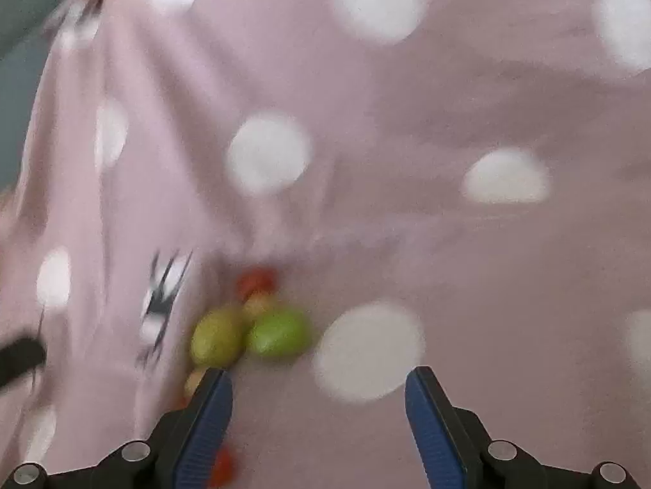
Is the green fruit at <283, 332> too wide to be grasped by fingers that can open only to 3 inches? Answer in JSON.
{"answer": false}
Could you work out how the red fruit at <258, 280> must move to reach the green fruit at <283, 332>, in terms of the camera's left/right, up/down and forward/back? Report lengths in inches. Count right and down and forward as positive. Answer in JSON.
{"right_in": 0.9, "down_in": 1.2, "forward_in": -1.9}
